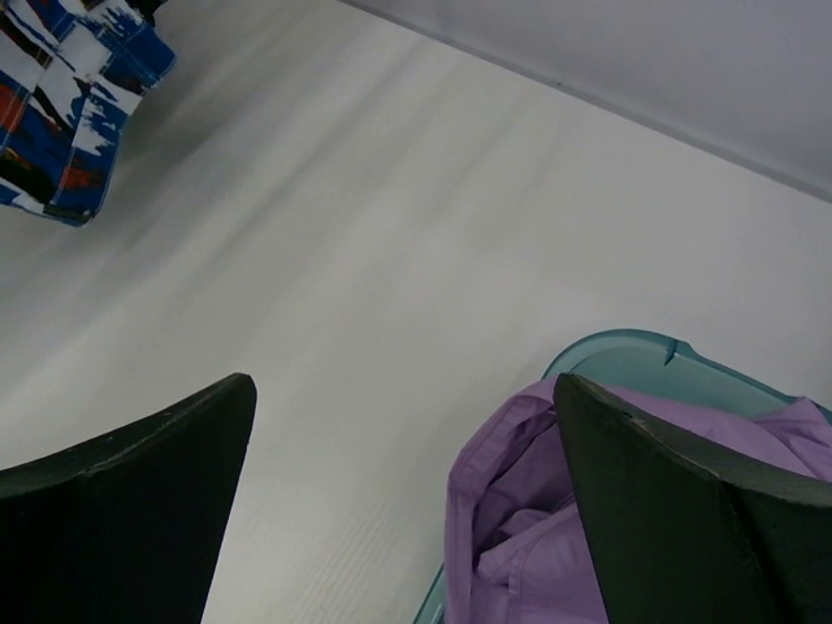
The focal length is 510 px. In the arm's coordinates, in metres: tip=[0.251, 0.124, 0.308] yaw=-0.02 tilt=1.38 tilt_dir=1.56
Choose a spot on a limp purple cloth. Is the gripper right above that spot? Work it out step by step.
Limp purple cloth: pixel (518, 564)
Going straight down, the gripper lands at: (418, 522)
Error right in the picture ≈ 0.057 m
Error up in the picture ≈ -0.038 m
Picture right, in the arm's axes = (cos(yaw), sin(yaw)) = (cos(-0.02), sin(-0.02)) = (1.000, -0.020)
Picture up, in the arm's axes = (-sin(yaw), cos(yaw)) = (0.020, 1.000)
Move = error right × picture right + error up × picture up = 0.057 × (1.000, -0.020) + (-0.038) × (0.020, 1.000) = (0.056, -0.039) m
Goal = tip + move = (0.251, 0.124) + (0.056, -0.039) = (0.307, 0.085) m
Length of the move = √(0.056² + (-0.039)²) = 0.068 m
Lined up (within 0.02 m)? 0.068 ≥ 0.02, so no
